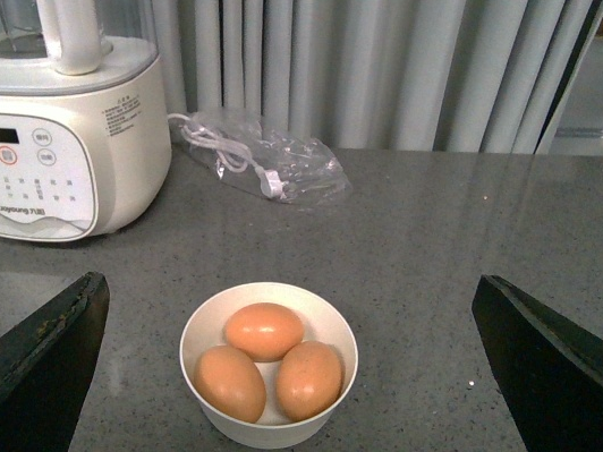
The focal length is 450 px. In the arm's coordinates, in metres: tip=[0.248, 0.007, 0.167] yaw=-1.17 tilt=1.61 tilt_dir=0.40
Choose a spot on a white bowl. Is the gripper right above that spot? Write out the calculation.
White bowl: at (274, 432)
Going straight down, the gripper lands: below the image
Gap right in the image ~ 0.004 m
Gap up in the image ~ 0.085 m
Image right, in the arm's axes = (cos(yaw), sin(yaw)) = (cos(-1.17), sin(-1.17)) = (0.390, -0.921)
Image up, in the arm's axes = (-sin(yaw), cos(yaw)) = (0.921, 0.390)
Move = gap right * image right + gap up * image up = 0.004 * (0.390, -0.921) + 0.085 * (0.921, 0.390) = (0.080, 0.029) m
Target = tip + move = (0.248, 0.007) + (0.080, 0.029) = (0.328, 0.036) m
Distance to move = sqrt(0.080**2 + 0.029**2) = 0.085 m
Lined up (within 0.02 m)? 0.085 >= 0.02, so no
